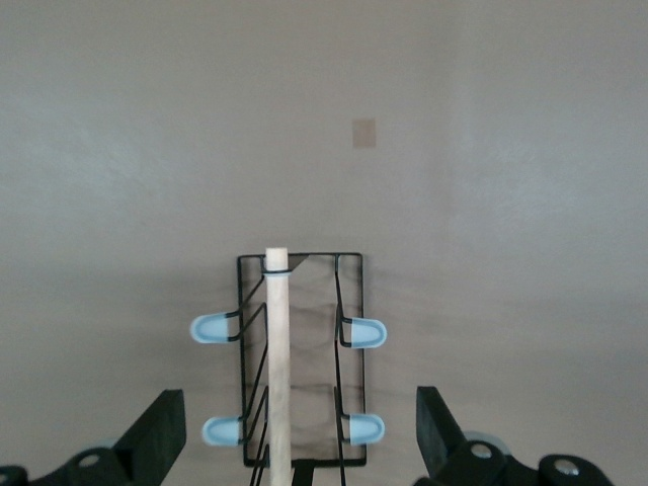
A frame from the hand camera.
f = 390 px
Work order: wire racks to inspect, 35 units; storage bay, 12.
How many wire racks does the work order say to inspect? The work order says to inspect 35 units.
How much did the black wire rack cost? I can't tell the rack's price from this photo.
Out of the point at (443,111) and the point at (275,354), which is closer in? the point at (275,354)
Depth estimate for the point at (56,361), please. ~42.6 centimetres
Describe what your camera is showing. A black wire rack with light blue tips on its prongs and a pale, straight stick running along it sits against a plain light grey surface, with two dark gripper fingers at the lower corners.
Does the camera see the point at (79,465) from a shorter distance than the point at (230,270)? yes
